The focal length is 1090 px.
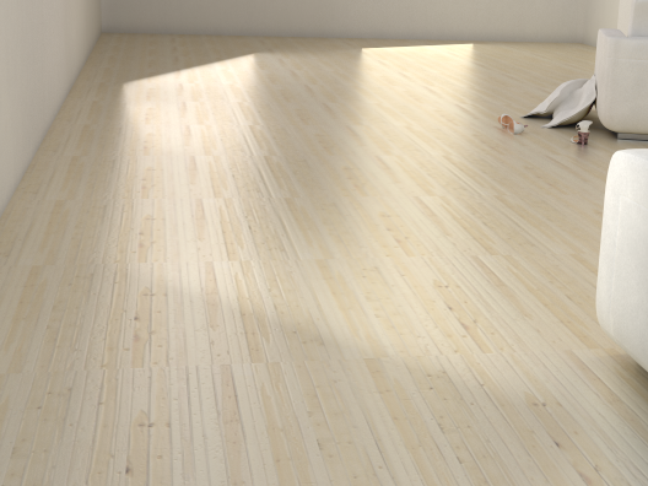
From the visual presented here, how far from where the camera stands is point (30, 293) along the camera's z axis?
3.24 metres

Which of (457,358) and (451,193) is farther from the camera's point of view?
(451,193)

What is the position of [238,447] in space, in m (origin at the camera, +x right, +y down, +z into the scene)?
(-0.18, 0.43, 2.30)

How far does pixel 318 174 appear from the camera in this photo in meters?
4.95

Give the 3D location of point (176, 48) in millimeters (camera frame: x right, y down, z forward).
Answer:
(-1381, -1824, 10271)

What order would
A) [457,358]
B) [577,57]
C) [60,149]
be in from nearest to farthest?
[457,358] → [60,149] → [577,57]

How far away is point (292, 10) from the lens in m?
11.9

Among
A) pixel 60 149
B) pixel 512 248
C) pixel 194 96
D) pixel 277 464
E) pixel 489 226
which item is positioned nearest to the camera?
pixel 277 464

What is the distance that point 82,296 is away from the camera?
3.23m

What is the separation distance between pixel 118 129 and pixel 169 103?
1001mm

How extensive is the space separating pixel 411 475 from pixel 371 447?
15cm

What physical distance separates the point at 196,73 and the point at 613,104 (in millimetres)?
3657

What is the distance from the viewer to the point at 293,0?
38.8 ft

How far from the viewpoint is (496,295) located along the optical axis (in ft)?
10.9

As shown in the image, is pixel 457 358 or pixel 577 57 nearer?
pixel 457 358

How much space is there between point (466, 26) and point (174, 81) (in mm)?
5176

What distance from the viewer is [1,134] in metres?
4.14

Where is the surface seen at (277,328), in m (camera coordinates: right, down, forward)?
(-0.12, 0.23, 2.99)

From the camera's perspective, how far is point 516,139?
6.01 meters

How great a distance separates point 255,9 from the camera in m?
11.8

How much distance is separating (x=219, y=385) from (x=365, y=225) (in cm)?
159

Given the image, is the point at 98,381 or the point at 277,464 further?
the point at 98,381

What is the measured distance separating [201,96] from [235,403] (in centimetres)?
497
